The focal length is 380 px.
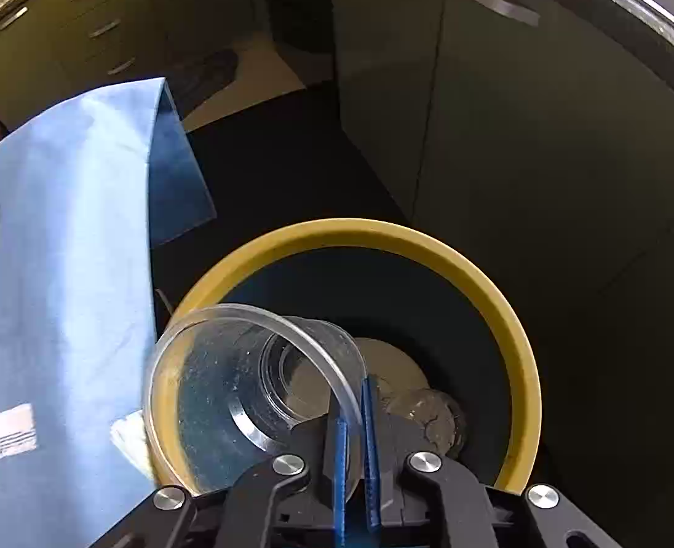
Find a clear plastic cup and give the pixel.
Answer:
(253, 379)

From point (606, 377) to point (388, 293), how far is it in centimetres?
38.7

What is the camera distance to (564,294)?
0.457 metres

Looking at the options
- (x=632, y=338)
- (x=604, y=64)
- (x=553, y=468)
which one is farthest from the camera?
(x=553, y=468)

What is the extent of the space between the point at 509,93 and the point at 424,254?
30.9 centimetres

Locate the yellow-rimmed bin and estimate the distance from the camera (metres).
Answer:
(518, 349), 0.200 metres

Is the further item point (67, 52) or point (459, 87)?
point (67, 52)

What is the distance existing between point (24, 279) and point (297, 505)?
24.2 cm

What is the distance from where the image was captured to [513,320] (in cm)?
20.8

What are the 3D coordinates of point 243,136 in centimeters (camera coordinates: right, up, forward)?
(-31.7, 46.8, 119.9)

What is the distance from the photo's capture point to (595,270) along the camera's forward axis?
0.379 metres

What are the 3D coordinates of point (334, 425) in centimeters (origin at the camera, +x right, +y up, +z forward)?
(-0.1, -4.0, 9.4)

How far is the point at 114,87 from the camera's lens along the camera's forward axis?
0.951ft

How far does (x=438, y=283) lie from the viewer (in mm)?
241

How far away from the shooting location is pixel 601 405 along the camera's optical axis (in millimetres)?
440

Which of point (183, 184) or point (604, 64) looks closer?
point (604, 64)

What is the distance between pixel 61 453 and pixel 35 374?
51 millimetres

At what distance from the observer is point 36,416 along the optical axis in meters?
0.153

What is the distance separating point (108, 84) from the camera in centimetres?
133.4
